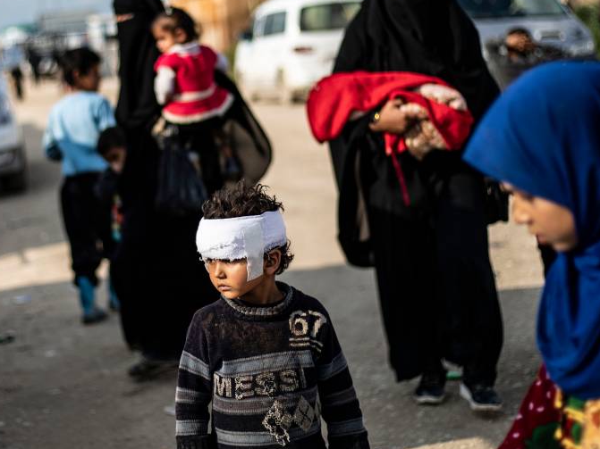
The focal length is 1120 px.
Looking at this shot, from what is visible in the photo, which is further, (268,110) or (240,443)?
(268,110)

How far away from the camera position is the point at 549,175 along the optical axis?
224 centimetres

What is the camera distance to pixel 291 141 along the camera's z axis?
50.0 feet

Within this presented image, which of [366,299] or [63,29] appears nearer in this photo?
[366,299]

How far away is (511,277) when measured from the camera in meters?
7.24

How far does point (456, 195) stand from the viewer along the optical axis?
4704 millimetres

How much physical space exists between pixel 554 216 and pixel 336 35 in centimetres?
1698

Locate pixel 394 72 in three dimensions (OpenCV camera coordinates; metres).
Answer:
(0.40, -0.64, 4.73)

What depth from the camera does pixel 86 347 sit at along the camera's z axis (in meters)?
6.69

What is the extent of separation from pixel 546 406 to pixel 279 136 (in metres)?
13.5

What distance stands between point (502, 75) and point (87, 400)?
7075mm

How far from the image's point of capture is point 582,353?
2331 mm

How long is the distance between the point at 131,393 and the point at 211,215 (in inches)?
115

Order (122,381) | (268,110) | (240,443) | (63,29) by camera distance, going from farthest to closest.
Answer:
(63,29) → (268,110) → (122,381) → (240,443)

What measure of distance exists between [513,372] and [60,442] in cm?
215

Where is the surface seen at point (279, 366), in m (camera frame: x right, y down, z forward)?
(-0.05, 0.37, 2.92)

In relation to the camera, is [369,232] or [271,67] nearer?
[369,232]

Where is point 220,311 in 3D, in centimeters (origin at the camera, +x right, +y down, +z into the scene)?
(-21, 23, 298)

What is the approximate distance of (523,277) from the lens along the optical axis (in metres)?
7.20

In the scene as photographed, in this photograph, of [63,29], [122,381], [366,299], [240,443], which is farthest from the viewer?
[63,29]

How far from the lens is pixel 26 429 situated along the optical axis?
206 inches

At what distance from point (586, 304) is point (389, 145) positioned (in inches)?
99.0

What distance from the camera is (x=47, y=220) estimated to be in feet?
37.6
